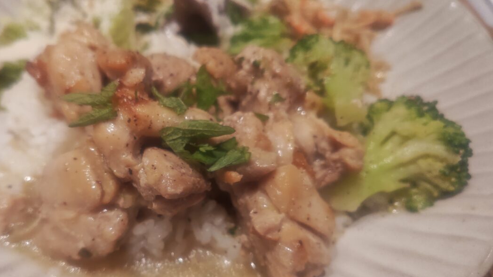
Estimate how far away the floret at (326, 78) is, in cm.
15.6
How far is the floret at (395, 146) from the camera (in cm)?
13.5
